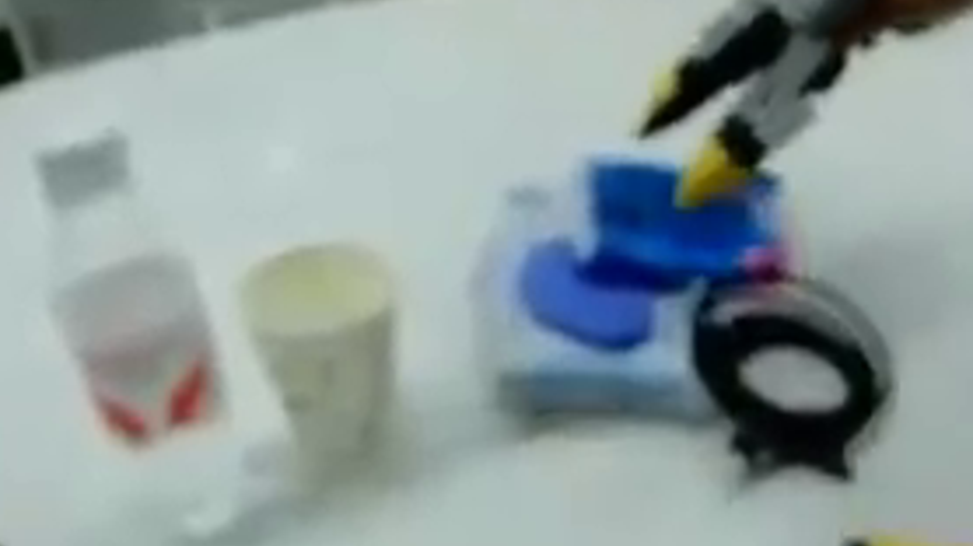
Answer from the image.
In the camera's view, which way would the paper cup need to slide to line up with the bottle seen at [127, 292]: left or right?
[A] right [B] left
B

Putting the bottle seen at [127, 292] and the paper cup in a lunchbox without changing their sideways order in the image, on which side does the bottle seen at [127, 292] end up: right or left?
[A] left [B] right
A

